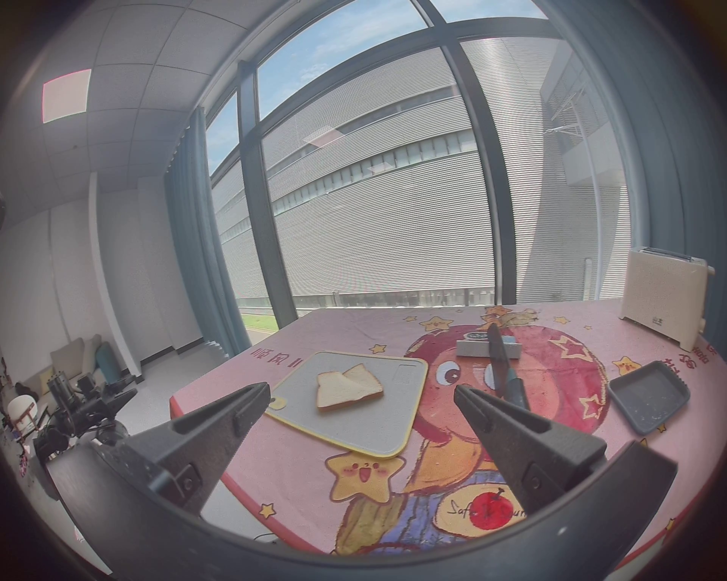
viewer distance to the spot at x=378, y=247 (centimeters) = 106
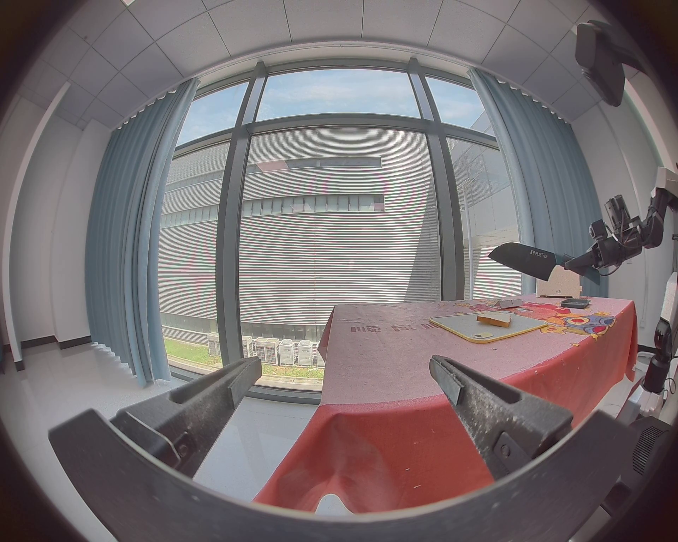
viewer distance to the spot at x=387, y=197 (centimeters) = 116
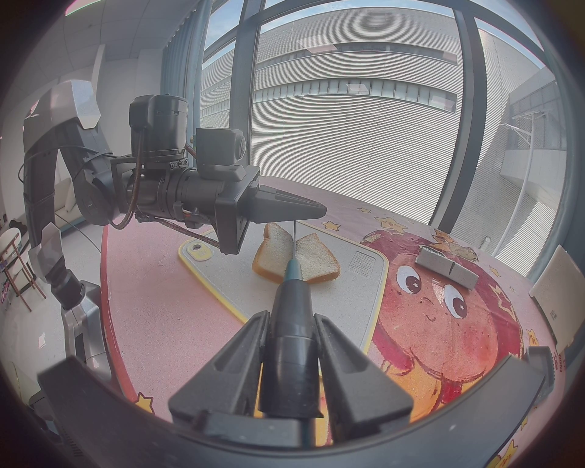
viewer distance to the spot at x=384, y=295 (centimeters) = 17
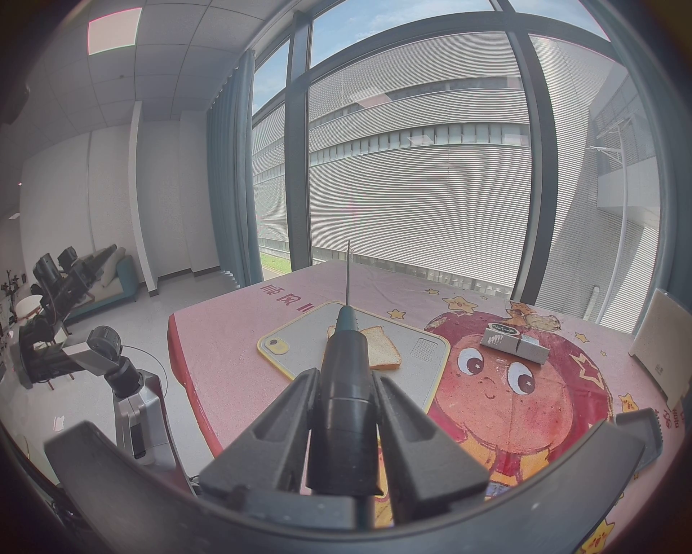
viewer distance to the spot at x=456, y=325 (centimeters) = 32
